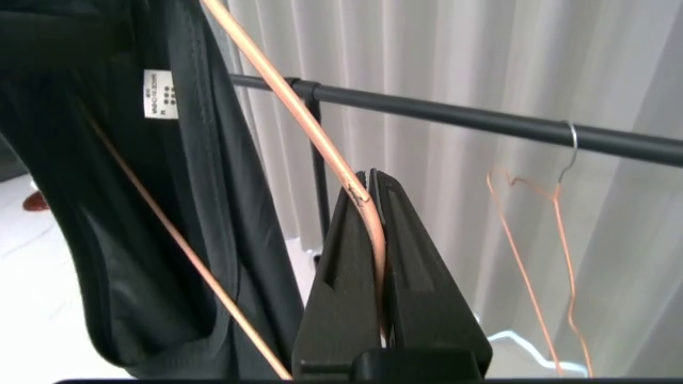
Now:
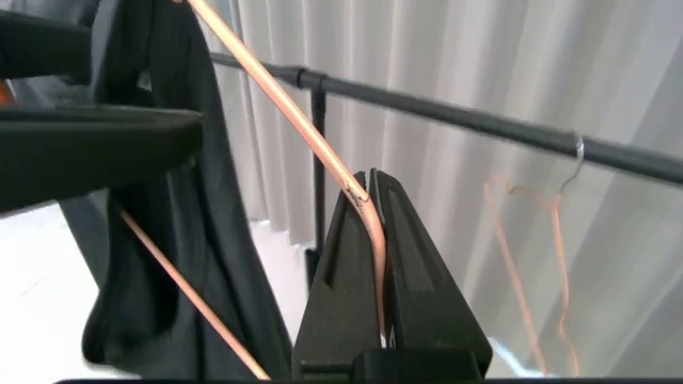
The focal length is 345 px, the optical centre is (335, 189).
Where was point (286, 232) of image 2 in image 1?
[297, 238]
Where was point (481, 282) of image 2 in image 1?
[495, 279]
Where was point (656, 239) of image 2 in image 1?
[667, 225]
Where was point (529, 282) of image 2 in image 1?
[542, 276]
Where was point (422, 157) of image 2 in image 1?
[423, 158]
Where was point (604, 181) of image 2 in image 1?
[609, 171]
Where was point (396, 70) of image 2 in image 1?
[391, 75]
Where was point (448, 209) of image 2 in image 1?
[454, 209]
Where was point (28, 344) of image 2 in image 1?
[52, 368]
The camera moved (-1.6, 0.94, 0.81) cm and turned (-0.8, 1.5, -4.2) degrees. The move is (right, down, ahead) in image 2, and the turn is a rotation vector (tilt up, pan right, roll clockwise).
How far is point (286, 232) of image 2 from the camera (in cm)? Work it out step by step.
In image 1: (297, 238)
Lens distortion: small
Without the rotation = (297, 238) rotated by (0.8, -1.5, 4.2) degrees = (285, 230)
Shift in y = 230 - 232 = -2 px, too small to triangulate
Depth ≈ 188.5 cm
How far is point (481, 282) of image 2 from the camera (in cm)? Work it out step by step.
In image 1: (495, 279)
Lens distortion: small
Without the rotation = (495, 279) rotated by (0.8, -1.5, 4.2) degrees = (477, 284)
Shift in x = 477 - 481 = -4 px, too small to triangulate
Depth ≈ 118.1 cm
